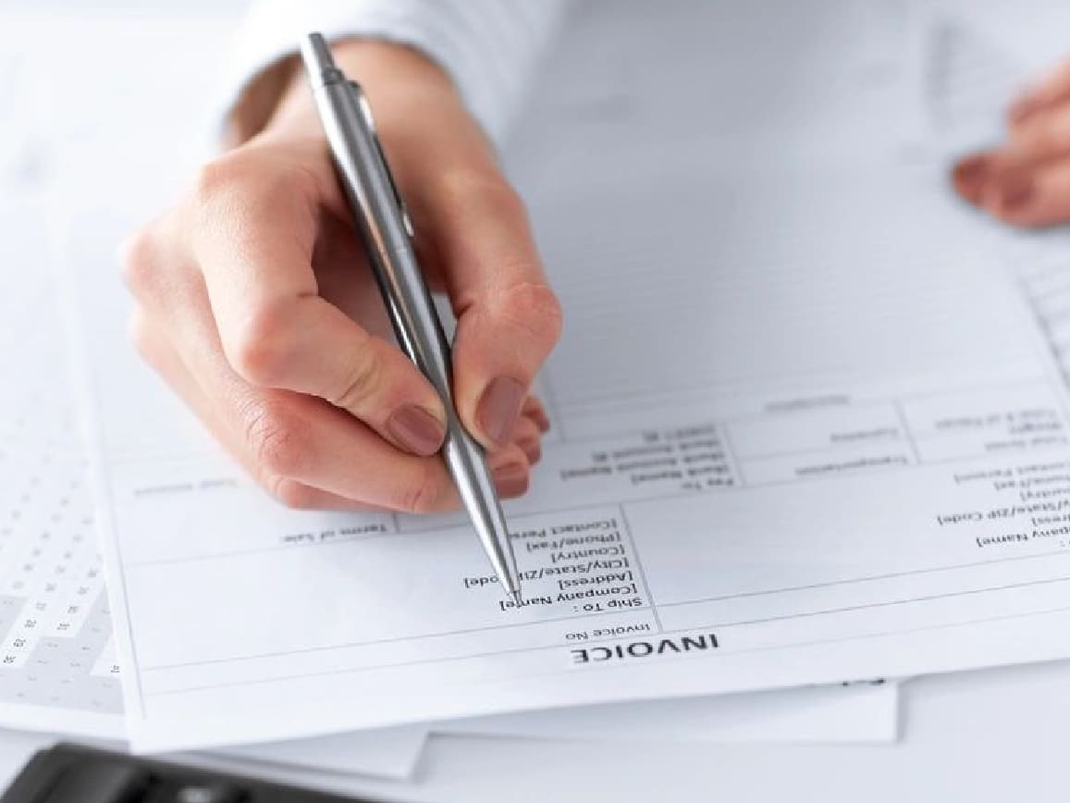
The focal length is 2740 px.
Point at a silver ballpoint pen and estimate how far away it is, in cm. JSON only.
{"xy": [402, 285], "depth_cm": 59.8}
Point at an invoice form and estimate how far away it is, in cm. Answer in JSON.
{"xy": [662, 483], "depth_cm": 60.9}
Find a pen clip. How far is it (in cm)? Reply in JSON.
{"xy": [381, 154], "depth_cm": 61.2}
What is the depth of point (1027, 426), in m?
0.618
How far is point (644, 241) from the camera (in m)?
0.702
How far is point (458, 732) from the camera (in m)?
0.553
